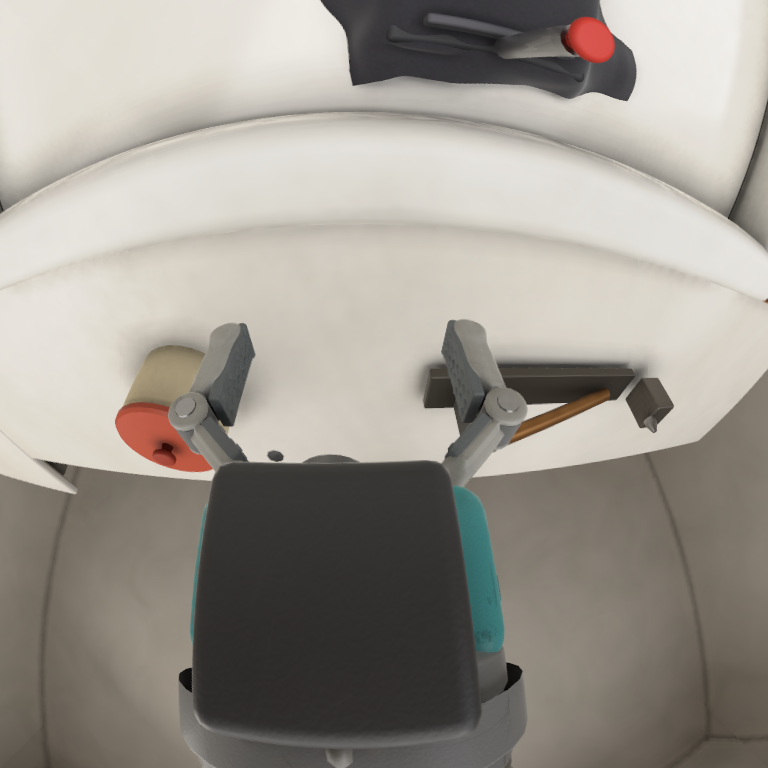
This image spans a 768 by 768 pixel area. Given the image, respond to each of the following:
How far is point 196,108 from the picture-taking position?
0.13 meters

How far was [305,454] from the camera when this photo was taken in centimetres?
44.4

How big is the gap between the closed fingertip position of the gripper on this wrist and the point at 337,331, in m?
0.17

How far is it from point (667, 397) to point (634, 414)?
0.05 metres

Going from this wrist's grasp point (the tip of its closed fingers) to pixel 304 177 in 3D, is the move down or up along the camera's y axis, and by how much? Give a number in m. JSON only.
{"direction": "up", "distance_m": 0.070}

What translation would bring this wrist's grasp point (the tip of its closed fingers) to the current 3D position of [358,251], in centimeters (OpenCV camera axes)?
(-0.5, -7.6, 10.7)

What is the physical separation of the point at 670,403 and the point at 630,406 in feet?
0.18

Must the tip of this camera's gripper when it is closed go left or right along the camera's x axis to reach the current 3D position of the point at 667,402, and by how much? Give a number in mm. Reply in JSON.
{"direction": "right", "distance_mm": 353}

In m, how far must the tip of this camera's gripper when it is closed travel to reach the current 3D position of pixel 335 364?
0.20

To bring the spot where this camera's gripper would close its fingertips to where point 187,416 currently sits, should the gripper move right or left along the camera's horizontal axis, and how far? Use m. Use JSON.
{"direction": "left", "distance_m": 0.041}

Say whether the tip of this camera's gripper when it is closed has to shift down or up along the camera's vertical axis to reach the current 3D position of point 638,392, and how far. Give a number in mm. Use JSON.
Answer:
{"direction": "down", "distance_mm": 28}

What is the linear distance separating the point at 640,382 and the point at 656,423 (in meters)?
0.06

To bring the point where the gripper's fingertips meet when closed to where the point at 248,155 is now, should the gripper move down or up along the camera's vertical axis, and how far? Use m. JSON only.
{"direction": "up", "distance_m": 0.079}

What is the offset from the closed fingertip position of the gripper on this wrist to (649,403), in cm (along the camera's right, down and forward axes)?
(32.9, 4.1, 19.5)

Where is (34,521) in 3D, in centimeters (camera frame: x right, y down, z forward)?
(-205.7, 80.9, 108.1)

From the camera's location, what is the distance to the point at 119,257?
0.650ft

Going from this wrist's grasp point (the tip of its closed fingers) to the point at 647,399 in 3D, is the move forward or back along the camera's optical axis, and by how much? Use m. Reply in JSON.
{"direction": "forward", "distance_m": 0.199}

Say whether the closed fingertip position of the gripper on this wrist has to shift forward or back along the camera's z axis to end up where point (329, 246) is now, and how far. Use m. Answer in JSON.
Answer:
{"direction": "forward", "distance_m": 0.102}

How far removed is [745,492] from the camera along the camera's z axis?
3.236 feet

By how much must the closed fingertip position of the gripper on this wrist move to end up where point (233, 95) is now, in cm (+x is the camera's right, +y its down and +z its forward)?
(-7.1, -14.4, 0.8)
